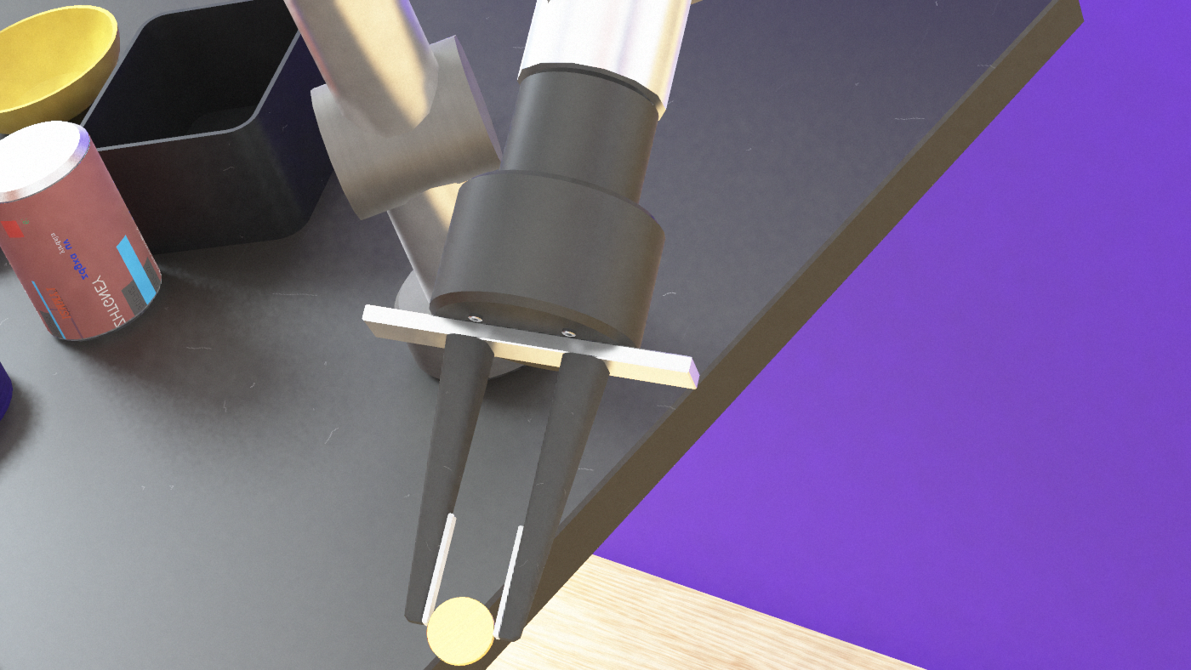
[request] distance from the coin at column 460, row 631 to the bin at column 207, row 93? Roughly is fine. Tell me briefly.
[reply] About 0.9 m apart.
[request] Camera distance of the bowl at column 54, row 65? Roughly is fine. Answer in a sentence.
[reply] Its depth is about 1.9 m.
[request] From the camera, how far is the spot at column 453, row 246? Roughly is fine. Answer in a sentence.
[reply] It's roughly 1.0 m from the lens.
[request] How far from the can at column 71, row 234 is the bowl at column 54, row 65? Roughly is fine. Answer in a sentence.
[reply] I'd say 0.3 m.
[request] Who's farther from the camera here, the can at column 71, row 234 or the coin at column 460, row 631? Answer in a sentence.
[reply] The can is further.
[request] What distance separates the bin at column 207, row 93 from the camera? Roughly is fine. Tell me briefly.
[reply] Estimated at 1.8 m.
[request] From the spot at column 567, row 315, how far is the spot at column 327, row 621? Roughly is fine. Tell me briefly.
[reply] 0.4 m
